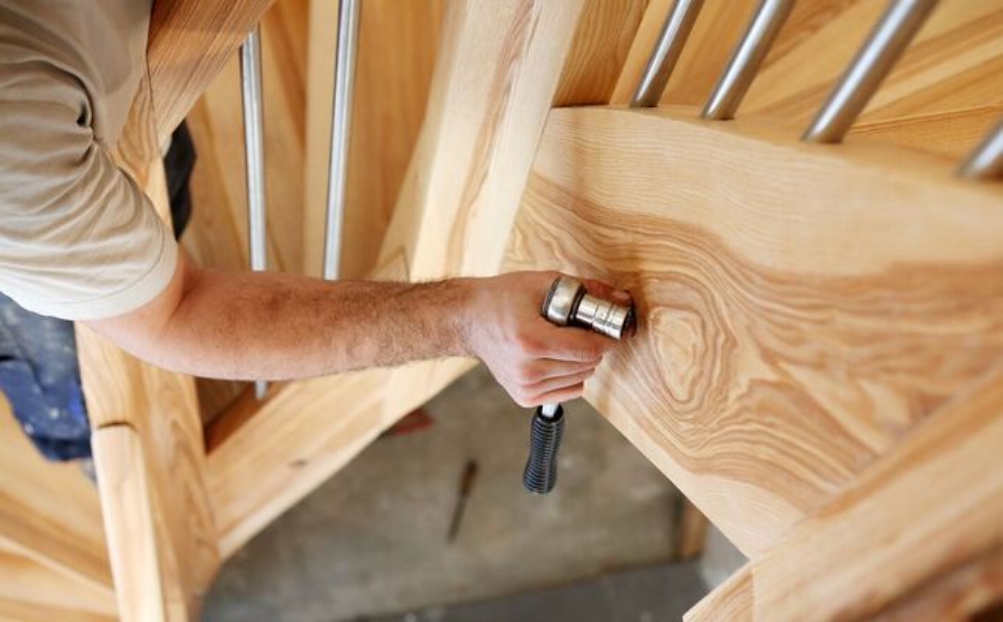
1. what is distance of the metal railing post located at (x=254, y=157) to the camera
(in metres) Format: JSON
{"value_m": 1.26}
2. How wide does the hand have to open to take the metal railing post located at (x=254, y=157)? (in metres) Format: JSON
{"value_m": 0.02}
